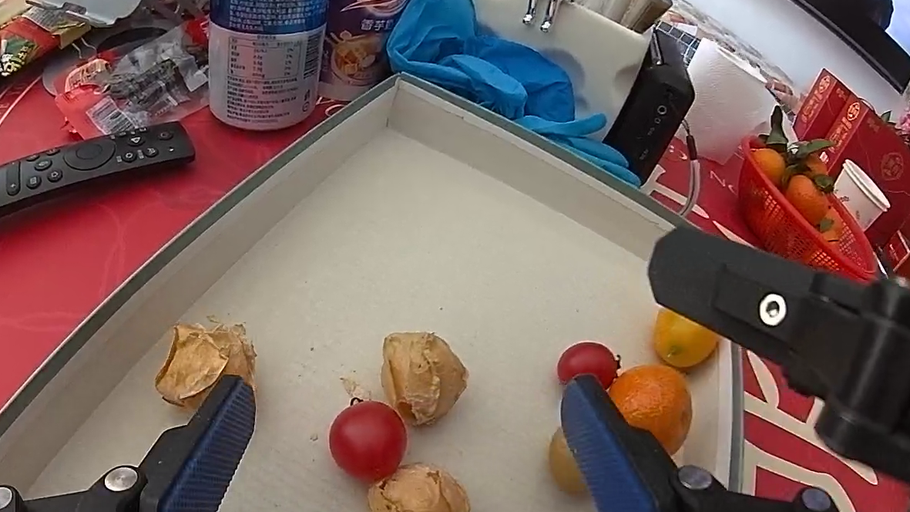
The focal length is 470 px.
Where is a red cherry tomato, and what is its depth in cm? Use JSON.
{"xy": [369, 439], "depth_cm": 12.4}
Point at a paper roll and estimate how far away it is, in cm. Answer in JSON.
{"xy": [733, 105], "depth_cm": 34.6}
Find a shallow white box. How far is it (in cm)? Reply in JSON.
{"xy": [416, 213], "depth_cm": 22.5}
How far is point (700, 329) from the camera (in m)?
0.175
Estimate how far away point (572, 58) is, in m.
0.262
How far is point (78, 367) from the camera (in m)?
0.112
